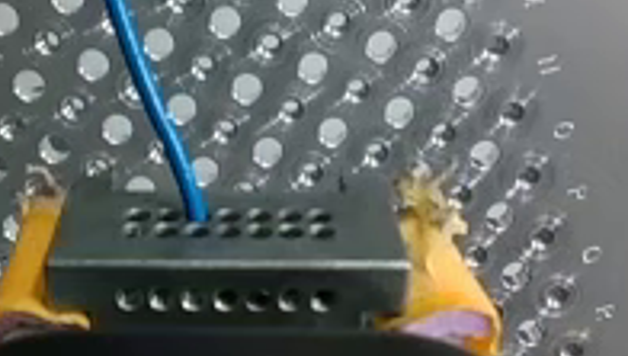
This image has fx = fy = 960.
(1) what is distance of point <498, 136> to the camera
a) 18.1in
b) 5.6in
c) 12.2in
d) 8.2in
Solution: c)
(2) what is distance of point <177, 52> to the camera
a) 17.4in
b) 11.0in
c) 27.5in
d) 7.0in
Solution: b)
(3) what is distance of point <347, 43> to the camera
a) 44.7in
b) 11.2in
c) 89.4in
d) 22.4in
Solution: b)
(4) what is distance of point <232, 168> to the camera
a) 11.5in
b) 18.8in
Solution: a)
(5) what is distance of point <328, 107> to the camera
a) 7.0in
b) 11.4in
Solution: b)
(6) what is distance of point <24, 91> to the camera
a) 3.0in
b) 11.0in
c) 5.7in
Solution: b)
